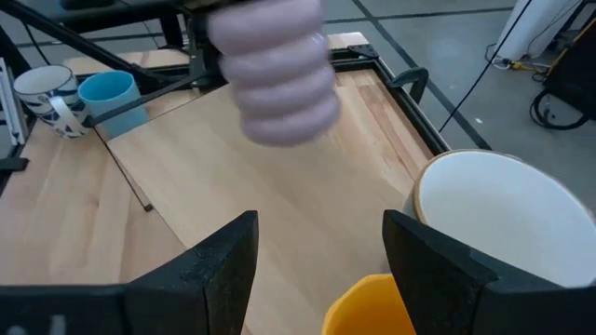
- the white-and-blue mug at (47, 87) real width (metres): 0.087
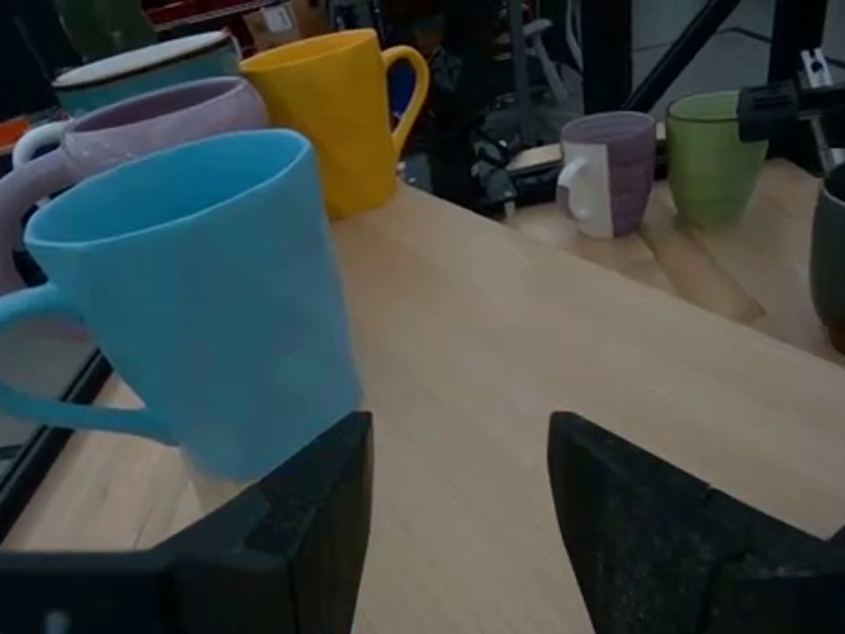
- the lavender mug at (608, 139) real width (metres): 0.086
